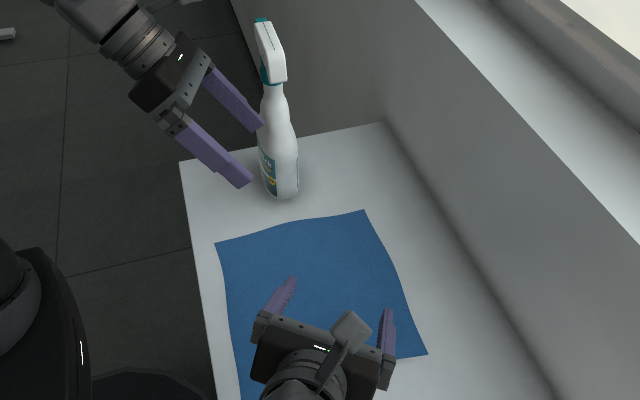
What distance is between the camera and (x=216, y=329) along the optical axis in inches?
23.29

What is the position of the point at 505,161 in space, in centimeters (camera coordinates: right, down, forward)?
(23.0, -4.8, 54.0)

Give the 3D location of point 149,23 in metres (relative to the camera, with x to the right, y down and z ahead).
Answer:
(-0.175, -0.181, 0.446)

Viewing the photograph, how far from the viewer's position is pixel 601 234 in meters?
0.426

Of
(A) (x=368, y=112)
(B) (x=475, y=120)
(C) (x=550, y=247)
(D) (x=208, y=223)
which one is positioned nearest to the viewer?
(C) (x=550, y=247)

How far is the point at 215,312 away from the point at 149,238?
125.5 centimetres

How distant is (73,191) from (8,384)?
1544 millimetres

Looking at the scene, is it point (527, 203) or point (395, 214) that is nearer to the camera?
point (527, 203)

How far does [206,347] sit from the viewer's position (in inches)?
58.00

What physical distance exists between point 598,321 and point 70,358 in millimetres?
619

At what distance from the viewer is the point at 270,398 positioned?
322 mm

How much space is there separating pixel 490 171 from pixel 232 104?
35.2 cm

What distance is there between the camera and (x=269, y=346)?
385 millimetres

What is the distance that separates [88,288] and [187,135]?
1.396 meters

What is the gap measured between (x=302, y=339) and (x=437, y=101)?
16.93 inches

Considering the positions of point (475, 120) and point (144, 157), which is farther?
point (144, 157)

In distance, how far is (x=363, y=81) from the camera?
0.935 metres

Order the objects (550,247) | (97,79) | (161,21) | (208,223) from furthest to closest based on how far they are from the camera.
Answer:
(161,21)
(97,79)
(208,223)
(550,247)

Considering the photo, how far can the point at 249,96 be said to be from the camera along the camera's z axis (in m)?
2.324

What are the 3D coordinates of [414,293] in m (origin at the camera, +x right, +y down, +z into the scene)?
(0.137, 0.136, 0.634)

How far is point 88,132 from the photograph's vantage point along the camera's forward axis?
211.5 cm

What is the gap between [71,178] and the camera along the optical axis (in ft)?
6.325

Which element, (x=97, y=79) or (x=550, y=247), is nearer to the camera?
(x=550, y=247)
